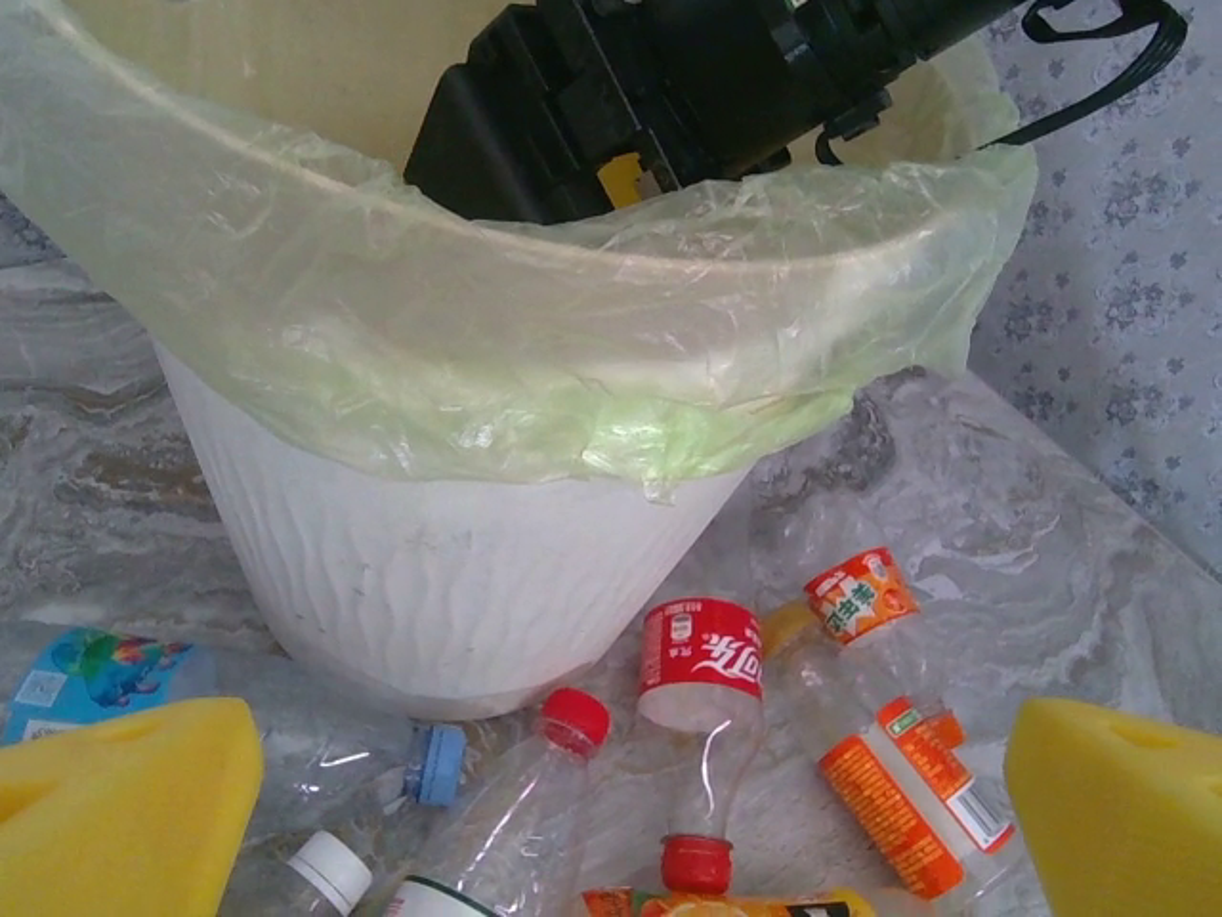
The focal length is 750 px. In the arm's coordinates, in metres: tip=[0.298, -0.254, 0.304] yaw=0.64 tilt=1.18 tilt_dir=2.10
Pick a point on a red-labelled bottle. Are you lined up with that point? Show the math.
Red-labelled bottle: pixel (701, 669)
Spot straight below the gripper: below the picture
Offset right in the picture ≈ 0.095 m
Offset up in the picture ≈ 0.124 m
Picture right, in the arm's axes = (cos(yaw), sin(yaw)) = (cos(0.64), sin(0.64)) = (0.802, 0.597)
Picture up, in the arm's axes = (-sin(yaw), cos(yaw)) = (-0.597, 0.802)
Move = offset right × picture right + offset up × picture up = 0.095 × (0.802, 0.597) + 0.124 × (-0.597, 0.802) = (0.002, 0.156) m
Goal = tip + move = (0.298, -0.254) + (0.002, 0.156) = (0.300, -0.098) m
Distance to move = √(0.002² + 0.156²) = 0.156 m
Lined up (within 0.02 m)? 0.156 ≥ 0.02, so no
